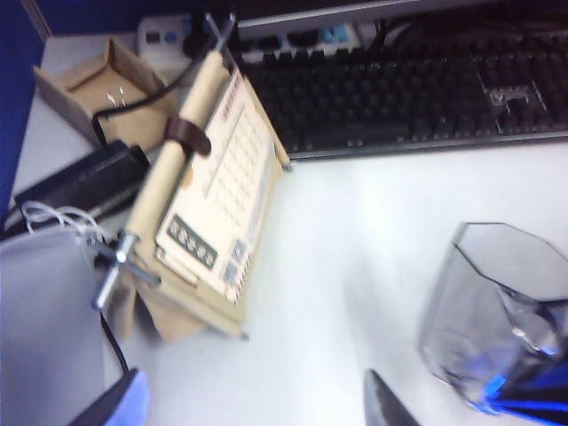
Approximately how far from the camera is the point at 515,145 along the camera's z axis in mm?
476

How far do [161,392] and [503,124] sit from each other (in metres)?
0.437

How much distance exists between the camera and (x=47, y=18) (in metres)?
0.513

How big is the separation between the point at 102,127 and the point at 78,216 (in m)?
0.098

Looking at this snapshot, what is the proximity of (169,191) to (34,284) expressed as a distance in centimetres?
17.2

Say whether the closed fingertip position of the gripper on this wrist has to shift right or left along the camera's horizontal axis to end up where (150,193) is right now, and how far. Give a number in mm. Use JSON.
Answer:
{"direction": "left", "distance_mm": 78}

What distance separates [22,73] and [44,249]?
248mm

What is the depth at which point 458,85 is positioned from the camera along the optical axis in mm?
463

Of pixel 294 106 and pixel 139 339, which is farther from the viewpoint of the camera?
pixel 294 106

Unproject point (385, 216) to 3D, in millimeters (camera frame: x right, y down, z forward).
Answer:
(99, 3, 422)

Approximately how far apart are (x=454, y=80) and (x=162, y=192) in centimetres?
36.8

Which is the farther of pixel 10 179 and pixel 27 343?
pixel 10 179

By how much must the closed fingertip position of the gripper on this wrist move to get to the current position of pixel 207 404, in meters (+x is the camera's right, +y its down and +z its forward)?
(-0.059, 0.116, 0.232)

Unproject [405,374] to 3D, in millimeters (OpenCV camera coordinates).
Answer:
(96, 137, 344)

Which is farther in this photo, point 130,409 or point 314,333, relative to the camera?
point 314,333

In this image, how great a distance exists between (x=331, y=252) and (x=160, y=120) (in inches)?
9.43

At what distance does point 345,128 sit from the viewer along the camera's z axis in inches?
17.17

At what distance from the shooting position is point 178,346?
348mm

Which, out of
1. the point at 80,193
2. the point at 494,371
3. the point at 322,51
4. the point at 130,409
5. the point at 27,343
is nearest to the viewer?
the point at 130,409

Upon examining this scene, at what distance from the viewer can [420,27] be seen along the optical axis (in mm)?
506

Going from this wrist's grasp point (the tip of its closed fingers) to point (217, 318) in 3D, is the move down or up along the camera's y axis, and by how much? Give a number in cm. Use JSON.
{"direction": "down", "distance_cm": 4.2}

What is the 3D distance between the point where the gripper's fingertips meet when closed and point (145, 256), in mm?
172

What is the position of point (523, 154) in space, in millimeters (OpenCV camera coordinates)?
(270, -69, 472)

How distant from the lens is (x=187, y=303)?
278 millimetres

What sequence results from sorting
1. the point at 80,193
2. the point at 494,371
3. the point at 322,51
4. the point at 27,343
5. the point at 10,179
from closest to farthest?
the point at 494,371 → the point at 27,343 → the point at 80,193 → the point at 10,179 → the point at 322,51

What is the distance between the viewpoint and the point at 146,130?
17.34 inches

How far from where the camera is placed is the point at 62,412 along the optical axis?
31.3cm
